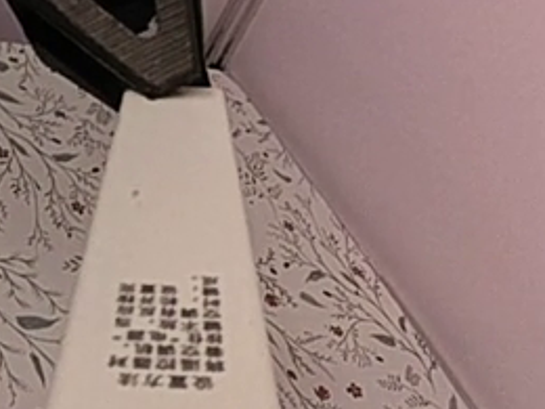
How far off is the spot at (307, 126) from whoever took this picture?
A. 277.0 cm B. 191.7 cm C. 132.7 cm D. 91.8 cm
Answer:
D. 91.8 cm
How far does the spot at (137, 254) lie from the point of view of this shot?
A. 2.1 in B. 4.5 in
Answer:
B. 4.5 in
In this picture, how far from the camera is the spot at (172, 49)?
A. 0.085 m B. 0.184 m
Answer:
B. 0.184 m
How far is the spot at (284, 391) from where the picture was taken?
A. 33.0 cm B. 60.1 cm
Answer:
B. 60.1 cm
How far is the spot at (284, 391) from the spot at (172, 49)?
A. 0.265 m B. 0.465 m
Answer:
B. 0.465 m
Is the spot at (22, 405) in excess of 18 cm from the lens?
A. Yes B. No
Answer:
A. Yes
